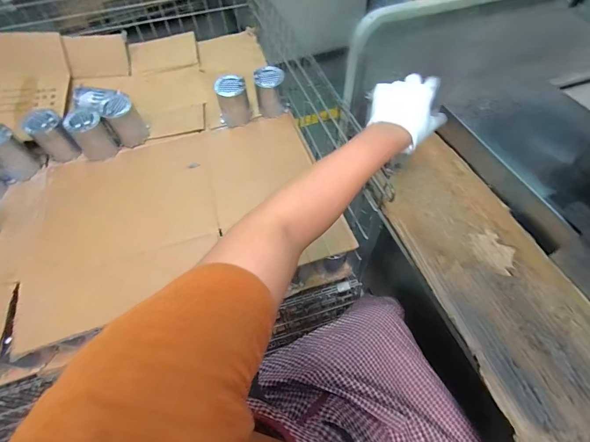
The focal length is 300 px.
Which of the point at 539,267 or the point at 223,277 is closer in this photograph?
the point at 223,277

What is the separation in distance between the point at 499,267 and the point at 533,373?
0.15 metres

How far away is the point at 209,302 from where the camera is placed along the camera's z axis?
197 millimetres

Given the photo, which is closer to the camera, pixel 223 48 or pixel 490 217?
pixel 490 217

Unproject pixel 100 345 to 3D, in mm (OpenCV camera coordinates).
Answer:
(-107, 68, 165)

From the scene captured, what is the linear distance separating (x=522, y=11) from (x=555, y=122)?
220mm

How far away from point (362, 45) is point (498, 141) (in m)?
0.31

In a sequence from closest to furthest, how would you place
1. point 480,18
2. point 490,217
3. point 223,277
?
point 223,277
point 490,217
point 480,18

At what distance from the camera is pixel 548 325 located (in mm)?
419

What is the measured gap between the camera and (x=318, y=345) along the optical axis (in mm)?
546

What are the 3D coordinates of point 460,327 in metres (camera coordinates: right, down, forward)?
(0.231, 0.149, 0.420)

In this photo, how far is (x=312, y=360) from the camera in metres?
0.51

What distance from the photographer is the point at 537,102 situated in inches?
24.73

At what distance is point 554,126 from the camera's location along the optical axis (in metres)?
0.58

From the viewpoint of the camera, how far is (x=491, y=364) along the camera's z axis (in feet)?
1.28

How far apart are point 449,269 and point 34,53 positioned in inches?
51.10

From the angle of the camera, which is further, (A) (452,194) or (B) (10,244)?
(B) (10,244)

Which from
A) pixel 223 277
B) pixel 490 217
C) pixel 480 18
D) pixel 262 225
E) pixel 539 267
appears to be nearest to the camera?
pixel 223 277

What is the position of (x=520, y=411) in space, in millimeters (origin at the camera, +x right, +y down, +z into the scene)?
(272, 230, 361)

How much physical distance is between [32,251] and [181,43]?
0.79 metres

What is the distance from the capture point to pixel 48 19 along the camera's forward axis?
92.1 cm

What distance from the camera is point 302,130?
2.827 feet

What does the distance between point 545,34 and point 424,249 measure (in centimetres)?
51.9
